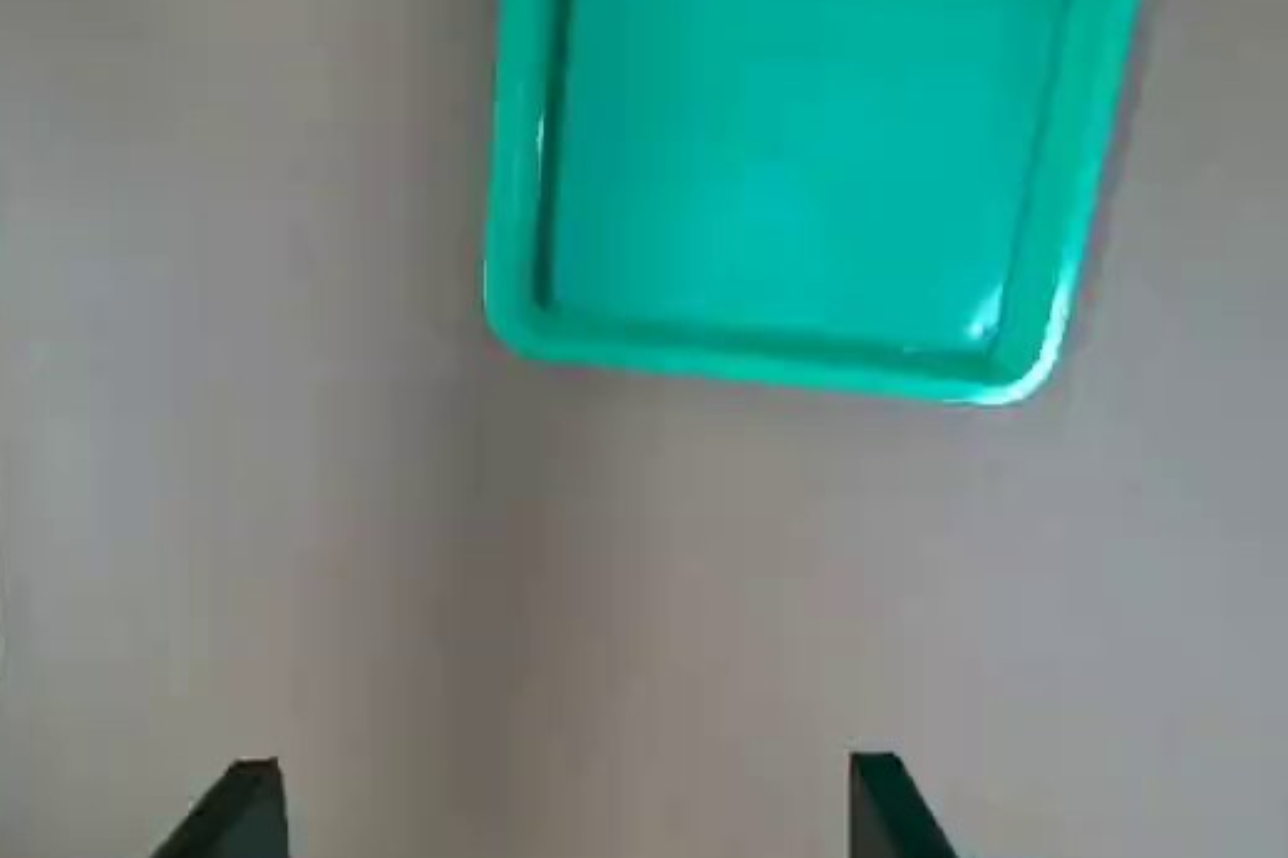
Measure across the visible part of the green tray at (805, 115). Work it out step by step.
Physical span ≈ 33.4 cm
Edge pixels: (497, 100), (1101, 164)
Span in pixels = √((1101 − 497)² + (164 − 100)²) = 607 px
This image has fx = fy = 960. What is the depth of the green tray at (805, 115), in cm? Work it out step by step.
Distance = focal length × physical span ÷ span in pixels = 960 × 33.4 ÷ 607 = 52.8 cm
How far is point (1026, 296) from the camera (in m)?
0.555
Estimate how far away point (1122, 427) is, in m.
0.583
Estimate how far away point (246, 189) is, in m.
0.563
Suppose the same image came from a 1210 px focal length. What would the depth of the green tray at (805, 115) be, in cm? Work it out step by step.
Distance = focal length × physical span ÷ span in pixels = 1210 × 33.4 ÷ 607 = 66.6 cm
